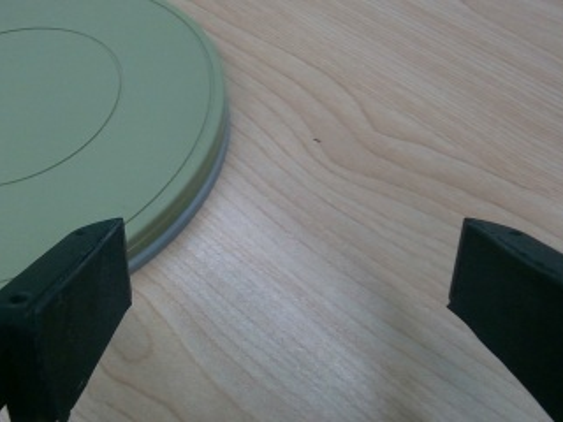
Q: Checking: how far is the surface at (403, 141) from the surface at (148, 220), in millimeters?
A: Estimated: 103 millimeters.
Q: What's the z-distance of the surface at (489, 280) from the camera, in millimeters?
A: Looks like 81 millimeters.
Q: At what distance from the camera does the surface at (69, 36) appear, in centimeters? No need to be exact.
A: Estimated at 16 centimeters.
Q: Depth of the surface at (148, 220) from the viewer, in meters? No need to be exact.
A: Around 0.12 meters.
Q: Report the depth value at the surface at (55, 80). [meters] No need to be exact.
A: Its depth is about 0.15 meters.
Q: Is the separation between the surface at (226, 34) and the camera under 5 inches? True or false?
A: False
